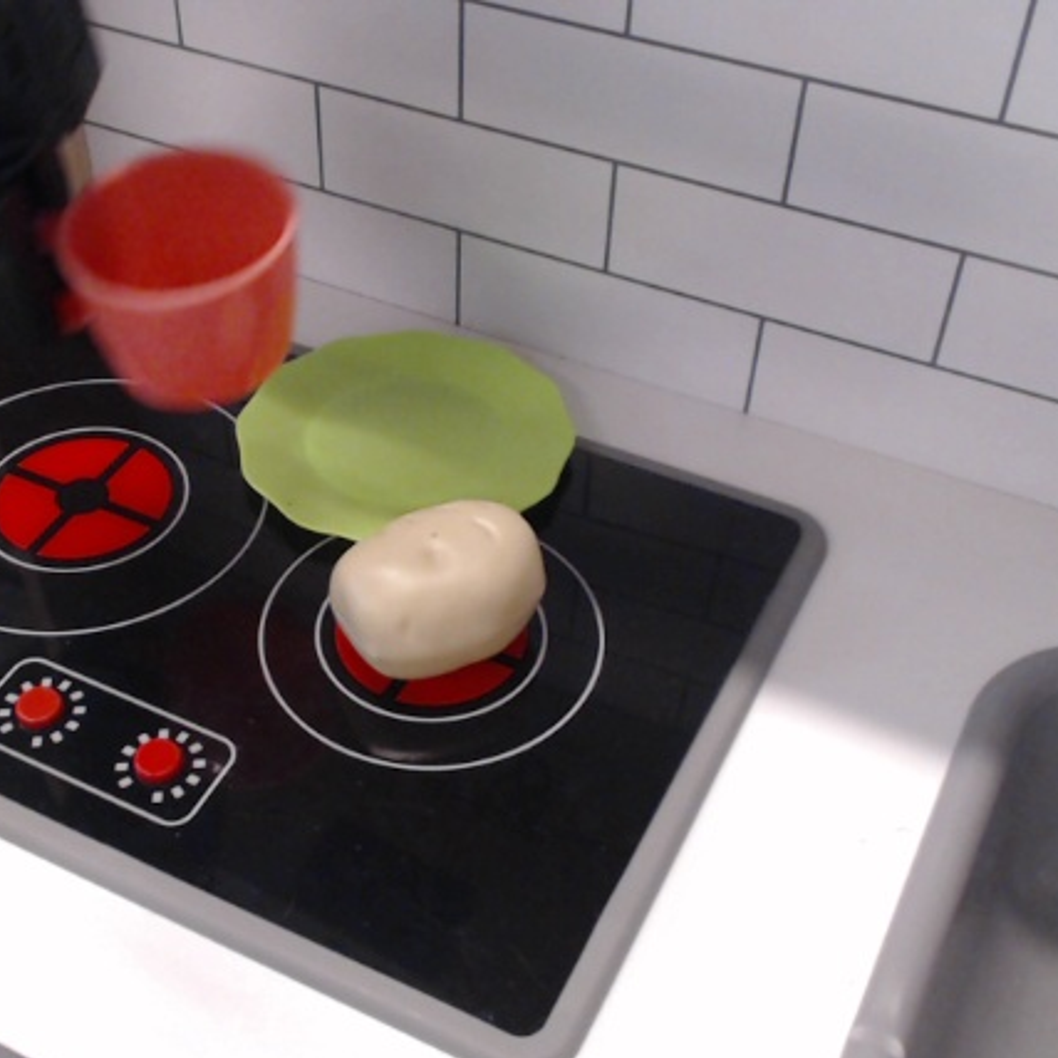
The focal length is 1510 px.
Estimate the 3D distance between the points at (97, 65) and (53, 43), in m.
0.027
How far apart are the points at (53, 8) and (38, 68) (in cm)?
1.3
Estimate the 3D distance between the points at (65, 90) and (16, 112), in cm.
1.3
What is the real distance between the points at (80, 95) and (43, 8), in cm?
2.5
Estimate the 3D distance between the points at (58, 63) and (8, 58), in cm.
1.1
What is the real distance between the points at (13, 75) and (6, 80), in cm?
0.2
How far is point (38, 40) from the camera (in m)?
0.322
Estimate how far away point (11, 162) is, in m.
0.378
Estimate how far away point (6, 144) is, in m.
0.337
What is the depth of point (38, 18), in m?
0.319
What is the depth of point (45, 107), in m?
0.335
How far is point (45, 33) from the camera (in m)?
0.322
